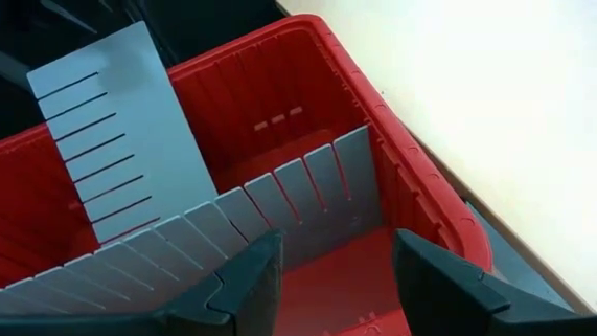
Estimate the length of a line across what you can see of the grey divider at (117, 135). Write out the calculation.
Real span ~ 17.1 cm
Opposite edges: (64, 159), (180, 109)
Span in the image = sqrt((180 - 64)**2 + (159 - 109)**2) = 126 px
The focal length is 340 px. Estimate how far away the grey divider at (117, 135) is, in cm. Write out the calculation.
Depth = focal length * real span / span in the image = 340 * 17.1 / 126 = 46.1 cm
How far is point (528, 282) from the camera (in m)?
0.39
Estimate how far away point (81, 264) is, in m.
0.33
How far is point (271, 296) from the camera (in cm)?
8.5
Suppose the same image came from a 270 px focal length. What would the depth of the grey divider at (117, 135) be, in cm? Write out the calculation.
Depth = focal length * real span / span in the image = 270 * 17.1 / 126 = 36.6 cm
